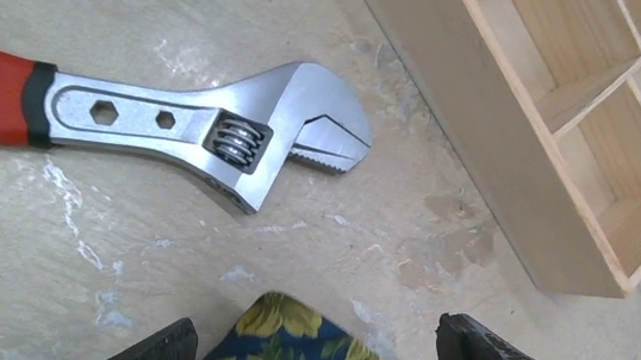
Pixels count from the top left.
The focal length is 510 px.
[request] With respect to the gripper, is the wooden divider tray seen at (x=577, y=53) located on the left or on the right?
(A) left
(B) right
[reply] B
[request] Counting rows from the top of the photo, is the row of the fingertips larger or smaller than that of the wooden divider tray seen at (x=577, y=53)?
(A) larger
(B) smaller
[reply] A
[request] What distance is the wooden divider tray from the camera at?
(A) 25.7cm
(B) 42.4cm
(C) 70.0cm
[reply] A
